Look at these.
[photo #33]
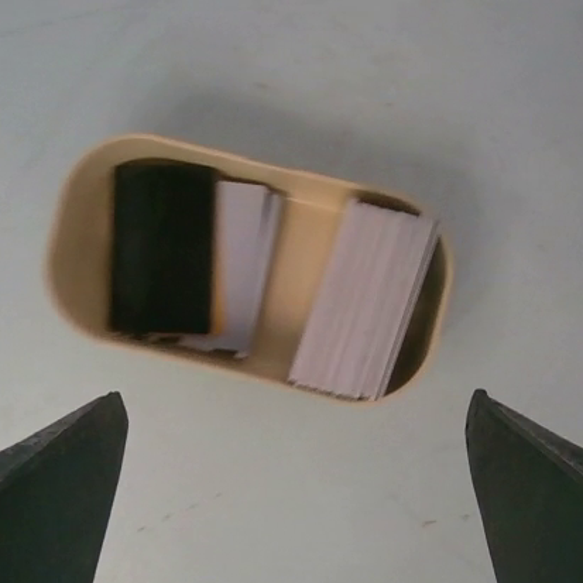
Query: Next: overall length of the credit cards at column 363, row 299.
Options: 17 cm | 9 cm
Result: 9 cm
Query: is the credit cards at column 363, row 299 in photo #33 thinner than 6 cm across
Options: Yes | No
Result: Yes
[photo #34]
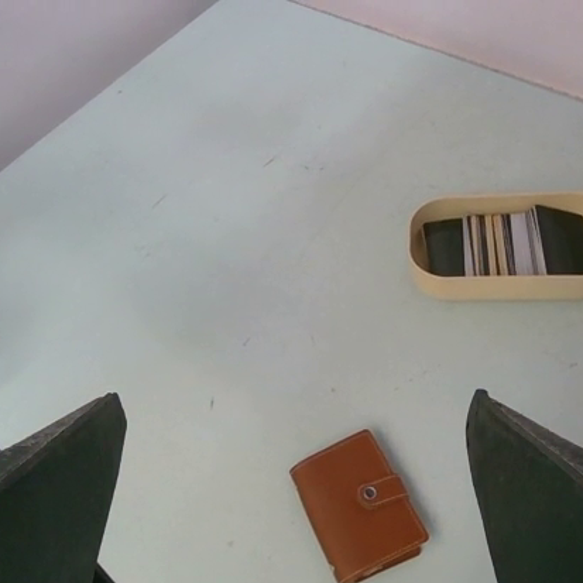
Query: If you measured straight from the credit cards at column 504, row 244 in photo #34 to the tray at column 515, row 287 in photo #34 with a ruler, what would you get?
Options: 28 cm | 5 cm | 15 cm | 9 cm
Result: 5 cm
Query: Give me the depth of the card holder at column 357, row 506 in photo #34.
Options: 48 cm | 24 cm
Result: 48 cm
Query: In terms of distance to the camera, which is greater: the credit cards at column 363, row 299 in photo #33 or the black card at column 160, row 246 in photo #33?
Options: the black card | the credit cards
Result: the black card
